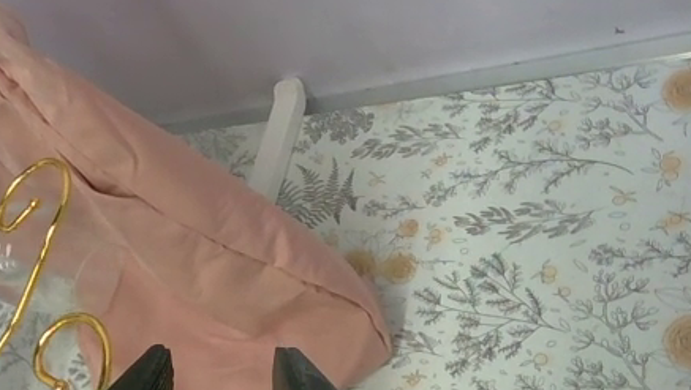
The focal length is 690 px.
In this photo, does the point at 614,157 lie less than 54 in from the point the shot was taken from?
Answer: Yes
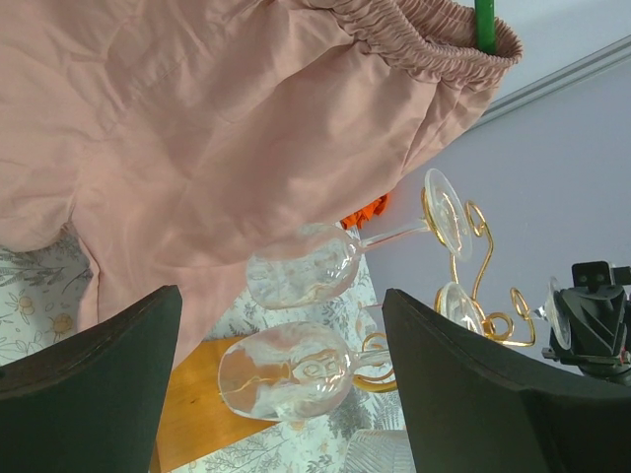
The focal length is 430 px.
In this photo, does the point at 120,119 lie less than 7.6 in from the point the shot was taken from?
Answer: No
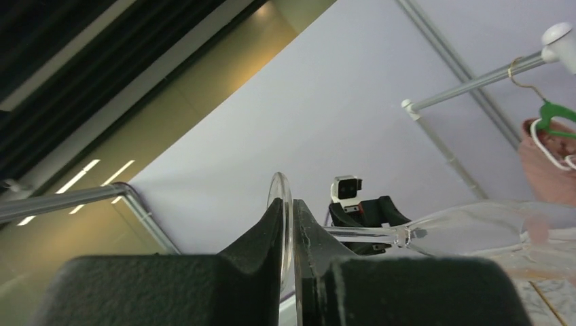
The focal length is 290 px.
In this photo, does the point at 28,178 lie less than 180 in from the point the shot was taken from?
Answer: Yes
